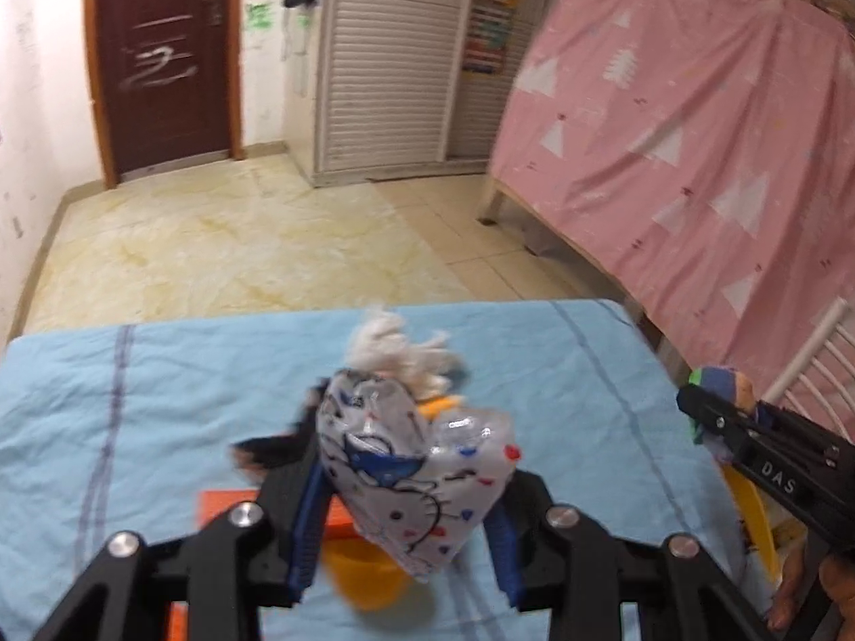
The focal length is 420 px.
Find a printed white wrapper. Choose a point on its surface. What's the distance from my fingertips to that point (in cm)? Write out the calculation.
Where the fingertips would meet: pixel (402, 449), depth ≈ 13.1 cm
Printed white wrapper: pixel (417, 485), depth ≈ 9.1 cm
Ahead = object depth - fingertip depth = 9.1 - 13.1 = -4.0 cm
Right of the fingertips ≈ 0.3 cm
Down from the fingertips ≈ -0.2 cm
Straight-line distance = √(ahead² + right² + down²) = √((-4.0)² + 0.3² + (-0.2)²) = 4.0 cm
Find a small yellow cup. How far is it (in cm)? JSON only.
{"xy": [368, 577], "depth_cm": 16.1}
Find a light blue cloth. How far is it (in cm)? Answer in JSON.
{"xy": [82, 449], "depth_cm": 20.5}
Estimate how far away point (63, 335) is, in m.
0.262
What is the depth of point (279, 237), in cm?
169.7
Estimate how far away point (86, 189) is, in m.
1.844
